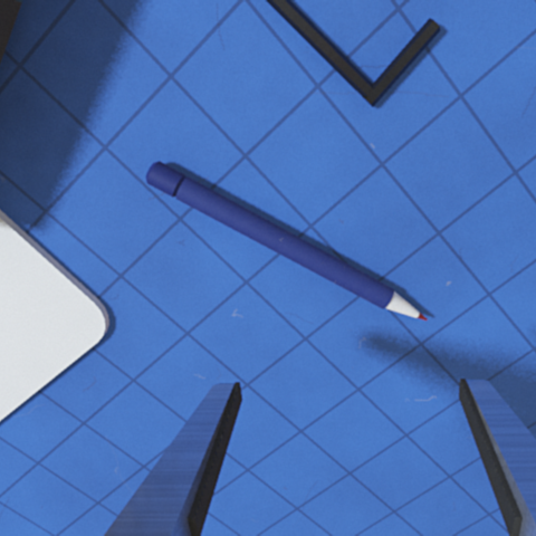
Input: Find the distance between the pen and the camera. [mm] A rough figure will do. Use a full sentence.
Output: The picture puts the pen at a depth of 130 millimetres.
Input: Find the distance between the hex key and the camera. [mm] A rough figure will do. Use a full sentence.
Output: The picture puts the hex key at a depth of 116 millimetres.
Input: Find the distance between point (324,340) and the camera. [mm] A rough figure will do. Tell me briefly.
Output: The picture puts point (324,340) at a depth of 152 millimetres.
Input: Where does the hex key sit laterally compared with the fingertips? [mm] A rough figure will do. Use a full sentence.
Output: For the fingers to line up with the hex key, the hand should shift 2 millimetres to the left.
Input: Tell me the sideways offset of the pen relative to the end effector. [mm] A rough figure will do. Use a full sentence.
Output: Measured sideways from the fingers, the position of the pen is 22 millimetres to the left.
